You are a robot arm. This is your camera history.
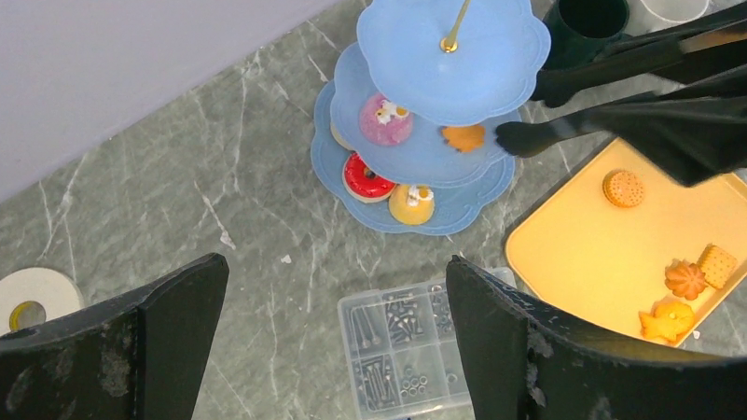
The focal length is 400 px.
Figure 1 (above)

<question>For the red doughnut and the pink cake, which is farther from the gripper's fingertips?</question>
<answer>the red doughnut</answer>
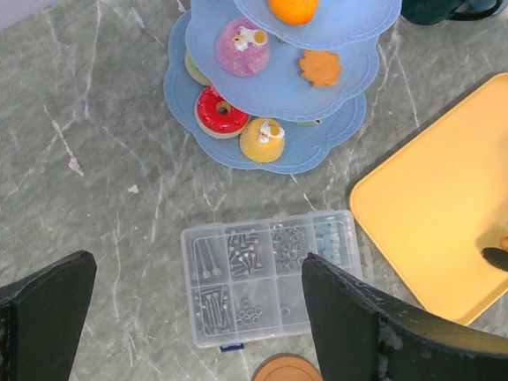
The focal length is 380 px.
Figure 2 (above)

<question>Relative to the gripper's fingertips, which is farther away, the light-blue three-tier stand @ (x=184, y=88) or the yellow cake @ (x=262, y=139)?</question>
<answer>the light-blue three-tier stand</answer>
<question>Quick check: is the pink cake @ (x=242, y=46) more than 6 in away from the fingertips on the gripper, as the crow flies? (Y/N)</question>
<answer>Y</answer>
